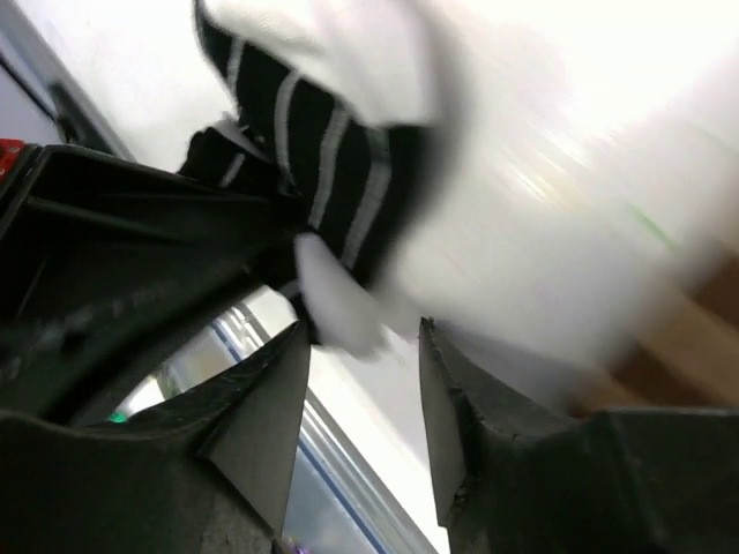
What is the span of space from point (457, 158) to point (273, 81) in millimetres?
70

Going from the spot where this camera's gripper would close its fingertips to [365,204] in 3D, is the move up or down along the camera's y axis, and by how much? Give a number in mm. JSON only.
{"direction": "up", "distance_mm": 39}

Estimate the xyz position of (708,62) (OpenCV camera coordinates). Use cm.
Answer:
(4.9, -3.1, 6.6)

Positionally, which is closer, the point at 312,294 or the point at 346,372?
the point at 312,294

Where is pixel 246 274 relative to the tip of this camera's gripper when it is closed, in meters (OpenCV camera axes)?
(-0.041, -0.019, 0.009)

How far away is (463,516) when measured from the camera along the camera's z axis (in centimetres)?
7.3

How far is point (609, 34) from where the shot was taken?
0.074m

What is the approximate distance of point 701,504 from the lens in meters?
0.030

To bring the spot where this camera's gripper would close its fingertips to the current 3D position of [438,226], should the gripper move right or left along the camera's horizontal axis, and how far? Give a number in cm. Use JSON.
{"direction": "right", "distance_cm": 2.2}

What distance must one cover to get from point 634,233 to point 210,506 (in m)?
0.087

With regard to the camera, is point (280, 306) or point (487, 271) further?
point (280, 306)

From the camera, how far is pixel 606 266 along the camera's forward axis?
0.305 feet

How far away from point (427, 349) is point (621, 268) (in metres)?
0.053

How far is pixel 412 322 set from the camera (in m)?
0.157

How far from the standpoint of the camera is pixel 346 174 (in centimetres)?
13.7

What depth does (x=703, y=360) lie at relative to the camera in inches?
3.19

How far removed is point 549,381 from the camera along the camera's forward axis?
0.120 metres

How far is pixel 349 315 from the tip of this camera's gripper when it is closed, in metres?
0.011

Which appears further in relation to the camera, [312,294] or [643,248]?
[312,294]

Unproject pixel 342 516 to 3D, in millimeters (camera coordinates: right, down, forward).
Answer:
(-27, 178, 332)

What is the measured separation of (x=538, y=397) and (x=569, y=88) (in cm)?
8.1

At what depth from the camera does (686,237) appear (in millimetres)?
78

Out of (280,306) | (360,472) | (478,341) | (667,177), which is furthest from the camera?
(360,472)

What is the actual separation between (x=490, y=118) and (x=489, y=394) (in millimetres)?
58

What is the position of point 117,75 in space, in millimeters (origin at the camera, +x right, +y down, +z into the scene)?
(-164, -125, 282)

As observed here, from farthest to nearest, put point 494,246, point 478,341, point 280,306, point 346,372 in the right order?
point 280,306, point 346,372, point 478,341, point 494,246
